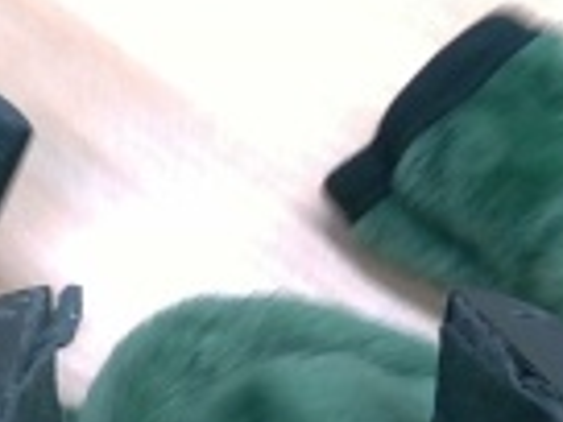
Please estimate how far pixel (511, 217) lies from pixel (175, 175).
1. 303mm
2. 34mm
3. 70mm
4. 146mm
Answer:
3. 70mm
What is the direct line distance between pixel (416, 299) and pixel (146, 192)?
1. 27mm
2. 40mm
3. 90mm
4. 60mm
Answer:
4. 60mm
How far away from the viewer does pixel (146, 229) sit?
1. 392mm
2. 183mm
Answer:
2. 183mm
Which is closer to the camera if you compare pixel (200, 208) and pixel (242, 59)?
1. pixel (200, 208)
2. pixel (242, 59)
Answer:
1. pixel (200, 208)
